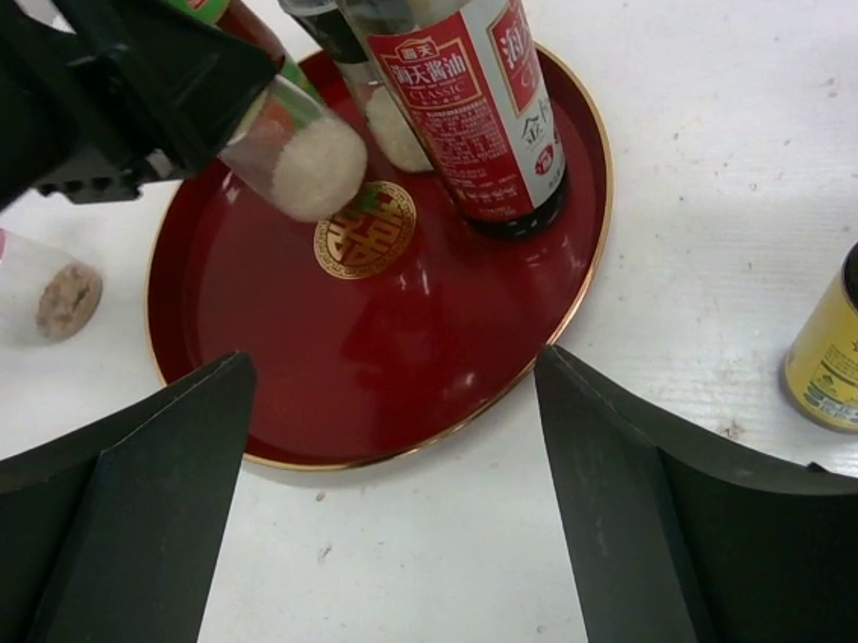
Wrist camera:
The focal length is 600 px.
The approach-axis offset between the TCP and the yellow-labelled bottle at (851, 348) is 1.8 cm.
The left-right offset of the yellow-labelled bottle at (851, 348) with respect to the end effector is 13.8 cm right.
